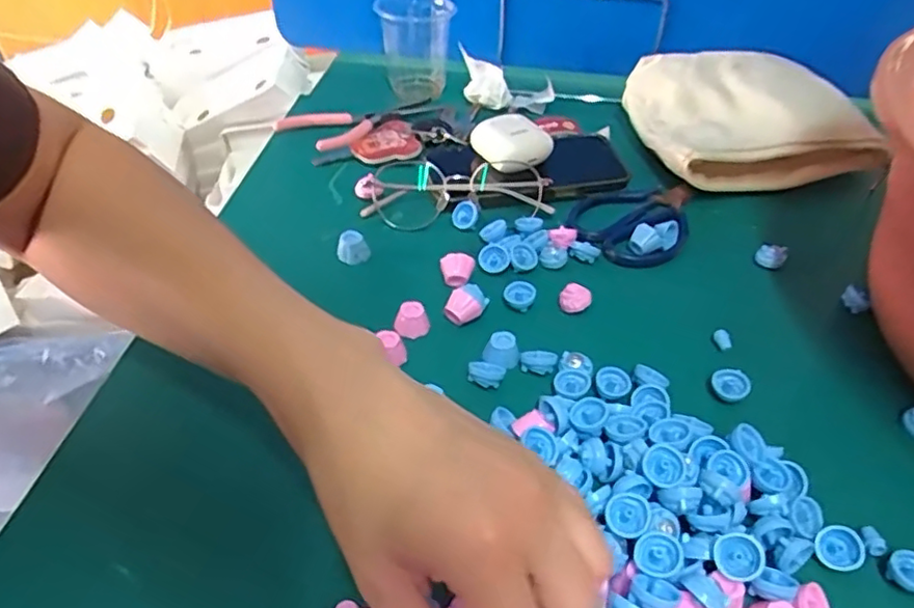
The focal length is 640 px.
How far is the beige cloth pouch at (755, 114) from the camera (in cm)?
51.1
